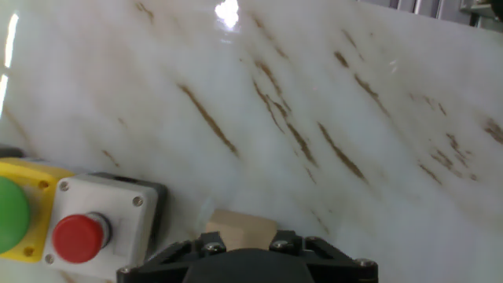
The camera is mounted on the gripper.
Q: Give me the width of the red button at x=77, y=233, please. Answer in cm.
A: Around 3.4 centimeters
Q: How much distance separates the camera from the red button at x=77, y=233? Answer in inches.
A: Around 9.7 inches
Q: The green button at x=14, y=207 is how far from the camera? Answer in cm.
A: Around 25.5 centimeters
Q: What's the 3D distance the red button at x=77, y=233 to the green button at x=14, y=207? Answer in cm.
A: Around 5.4 centimeters
